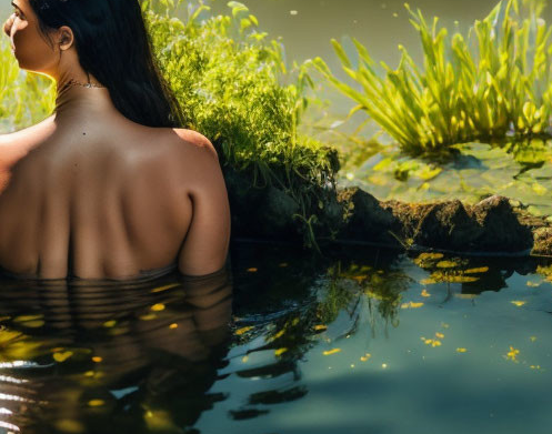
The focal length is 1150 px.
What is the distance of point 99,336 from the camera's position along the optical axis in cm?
336

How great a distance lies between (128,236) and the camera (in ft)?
11.4

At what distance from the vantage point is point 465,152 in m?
5.25

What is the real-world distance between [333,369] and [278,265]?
834mm

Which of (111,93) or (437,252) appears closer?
(111,93)

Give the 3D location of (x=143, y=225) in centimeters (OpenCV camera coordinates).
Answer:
(-40, 3, 346)

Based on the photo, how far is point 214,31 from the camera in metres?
4.69

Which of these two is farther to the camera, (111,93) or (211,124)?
(211,124)

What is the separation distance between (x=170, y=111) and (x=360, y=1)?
13.8 feet

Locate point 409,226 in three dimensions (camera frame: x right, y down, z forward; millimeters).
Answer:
(484, 36, 4253)

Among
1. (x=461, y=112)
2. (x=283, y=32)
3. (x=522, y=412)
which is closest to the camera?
(x=522, y=412)

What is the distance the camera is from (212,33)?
15.5ft

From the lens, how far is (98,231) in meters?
3.45

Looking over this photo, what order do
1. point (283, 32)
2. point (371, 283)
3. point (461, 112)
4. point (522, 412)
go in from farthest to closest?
point (283, 32) > point (461, 112) > point (371, 283) > point (522, 412)

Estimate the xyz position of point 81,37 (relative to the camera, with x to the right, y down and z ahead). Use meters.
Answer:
(-0.56, -0.52, 3.29)

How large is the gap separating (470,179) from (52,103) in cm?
182

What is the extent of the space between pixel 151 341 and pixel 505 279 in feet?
4.29

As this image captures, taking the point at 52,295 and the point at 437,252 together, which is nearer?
the point at 52,295

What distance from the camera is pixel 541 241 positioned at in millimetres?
4177

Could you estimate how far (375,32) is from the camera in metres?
6.92

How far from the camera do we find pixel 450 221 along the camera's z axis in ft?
13.7

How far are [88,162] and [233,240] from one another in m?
1.10

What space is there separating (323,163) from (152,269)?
95 centimetres
